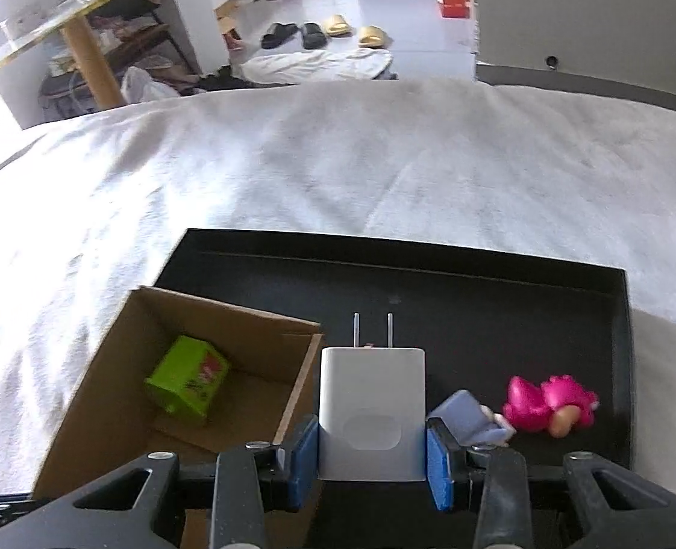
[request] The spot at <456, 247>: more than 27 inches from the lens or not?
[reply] no
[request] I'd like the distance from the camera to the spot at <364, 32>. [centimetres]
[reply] Its depth is about 173.9 centimetres.
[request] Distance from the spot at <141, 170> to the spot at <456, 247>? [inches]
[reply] It comes to 19.8 inches.
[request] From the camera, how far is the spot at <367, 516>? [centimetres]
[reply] It's 26.3 centimetres away.
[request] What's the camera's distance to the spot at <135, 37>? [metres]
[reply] Estimated at 1.345 metres.
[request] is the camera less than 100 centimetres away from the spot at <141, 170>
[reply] yes
